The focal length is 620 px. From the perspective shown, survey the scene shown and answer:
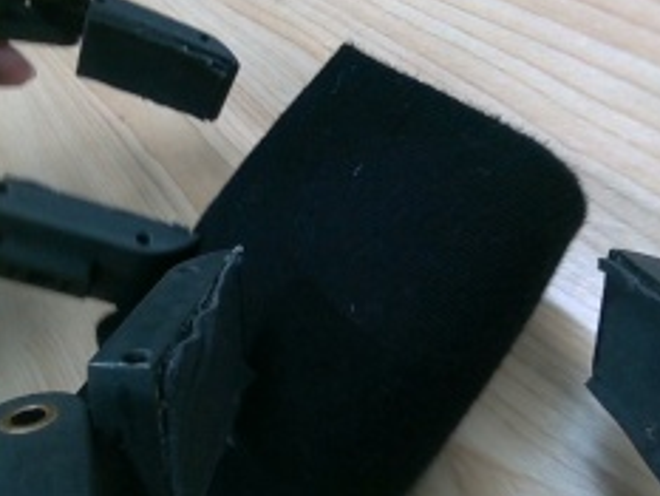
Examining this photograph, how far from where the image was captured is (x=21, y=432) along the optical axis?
2.51 inches

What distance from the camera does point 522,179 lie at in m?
0.109

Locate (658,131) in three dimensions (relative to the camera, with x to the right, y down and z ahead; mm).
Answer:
(82, -29, 148)

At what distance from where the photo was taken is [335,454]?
0.112 meters

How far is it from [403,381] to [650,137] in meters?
0.093

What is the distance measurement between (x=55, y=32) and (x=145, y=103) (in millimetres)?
84

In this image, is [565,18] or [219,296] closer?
[219,296]

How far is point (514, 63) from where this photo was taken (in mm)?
181

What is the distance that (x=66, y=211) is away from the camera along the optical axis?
12.0cm

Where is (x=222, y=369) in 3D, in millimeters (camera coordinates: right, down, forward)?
(-15, 17, 88)

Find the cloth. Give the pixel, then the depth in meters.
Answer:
[395,284], 0.113 meters

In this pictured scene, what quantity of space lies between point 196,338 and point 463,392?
0.045m

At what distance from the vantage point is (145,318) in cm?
7.6

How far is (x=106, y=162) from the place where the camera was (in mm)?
236

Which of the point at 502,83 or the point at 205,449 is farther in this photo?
the point at 502,83

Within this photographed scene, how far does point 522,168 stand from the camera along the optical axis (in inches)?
4.29

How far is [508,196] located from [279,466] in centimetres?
6.5
